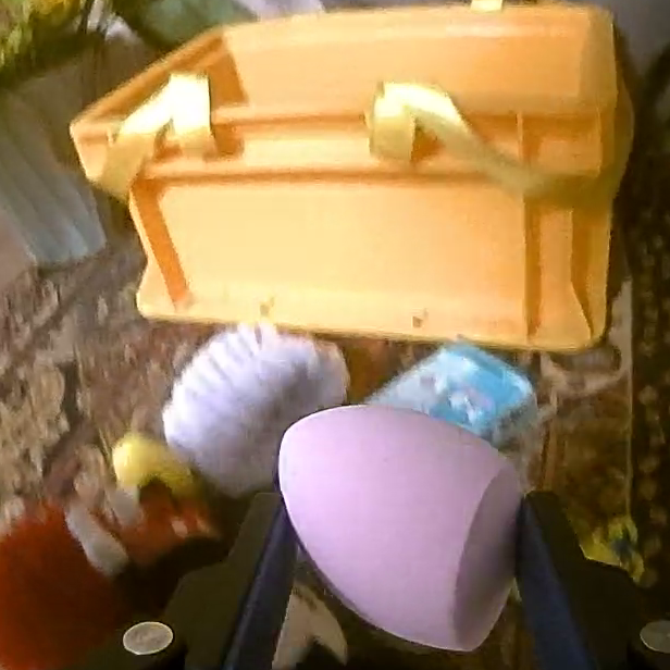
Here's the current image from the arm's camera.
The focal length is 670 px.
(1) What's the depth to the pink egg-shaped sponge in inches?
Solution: 4.0 in
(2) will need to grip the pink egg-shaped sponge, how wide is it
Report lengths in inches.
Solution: 1.6 in
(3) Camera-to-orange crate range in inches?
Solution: 14.0 in
